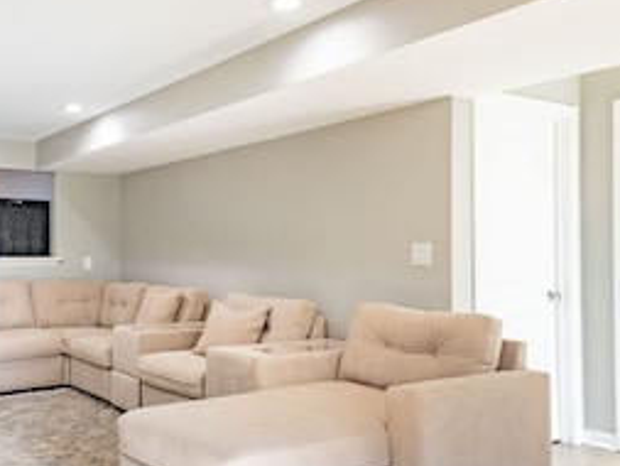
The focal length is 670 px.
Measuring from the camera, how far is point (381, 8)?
10.1ft

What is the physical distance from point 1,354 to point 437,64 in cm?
396

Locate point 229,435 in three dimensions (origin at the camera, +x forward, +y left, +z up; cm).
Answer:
(256, 32, -78)

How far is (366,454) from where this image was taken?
2.77m

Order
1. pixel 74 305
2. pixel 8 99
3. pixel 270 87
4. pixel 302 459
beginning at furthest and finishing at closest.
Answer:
pixel 74 305 → pixel 8 99 → pixel 270 87 → pixel 302 459

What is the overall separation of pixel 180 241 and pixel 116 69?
2373 mm

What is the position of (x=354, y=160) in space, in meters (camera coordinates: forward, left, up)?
(4.53, -0.24, 0.46)

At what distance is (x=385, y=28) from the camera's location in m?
3.05

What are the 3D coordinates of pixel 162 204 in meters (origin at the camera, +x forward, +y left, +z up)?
(6.41, 1.46, 0.27)

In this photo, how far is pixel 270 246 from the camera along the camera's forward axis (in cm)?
517

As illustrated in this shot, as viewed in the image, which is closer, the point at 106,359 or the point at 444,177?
the point at 444,177

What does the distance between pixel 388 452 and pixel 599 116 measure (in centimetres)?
281

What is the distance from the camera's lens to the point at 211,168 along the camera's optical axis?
5.76 meters

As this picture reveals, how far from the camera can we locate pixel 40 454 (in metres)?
3.62

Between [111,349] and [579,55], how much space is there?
3.57m

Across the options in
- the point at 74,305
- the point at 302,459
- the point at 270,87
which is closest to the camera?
the point at 302,459

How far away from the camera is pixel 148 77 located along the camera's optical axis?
4.25 m

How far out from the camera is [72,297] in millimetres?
6169

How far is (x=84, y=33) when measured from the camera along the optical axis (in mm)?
3364

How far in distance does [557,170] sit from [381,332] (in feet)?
5.74

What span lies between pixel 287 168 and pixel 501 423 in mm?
2508

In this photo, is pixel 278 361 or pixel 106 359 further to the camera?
pixel 106 359

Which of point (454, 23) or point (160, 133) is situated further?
point (160, 133)
